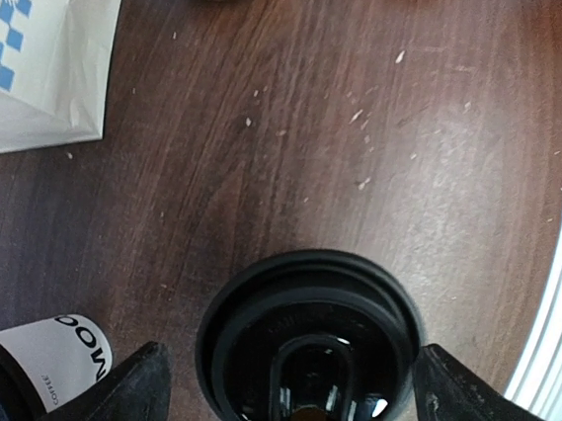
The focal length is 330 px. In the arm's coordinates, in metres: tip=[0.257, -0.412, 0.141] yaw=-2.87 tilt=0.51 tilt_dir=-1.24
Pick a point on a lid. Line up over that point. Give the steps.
Lid: at (310, 332)
Where the gripper would land: (293, 357)
Error right in the picture ≈ 0.006 m
Error up in the picture ≈ 0.009 m
Picture right, in the arm's axes = (cos(yaw), sin(yaw)) = (cos(-2.87), sin(-2.87)) = (-0.963, -0.268)
Picture up, in the arm's axes = (-sin(yaw), cos(yaw)) = (0.268, -0.963)
Move = error right × picture right + error up × picture up = 0.006 × (-0.963, -0.268) + 0.009 × (0.268, -0.963) = (-0.003, -0.010) m
Target = tip + move = (0.257, -0.412) + (-0.003, -0.010) = (0.254, -0.422) m
Distance to move = √((-0.003)² + (-0.010)²) = 0.010 m
Already lined up (within 0.02 m)? 0.010 < 0.02, so yes
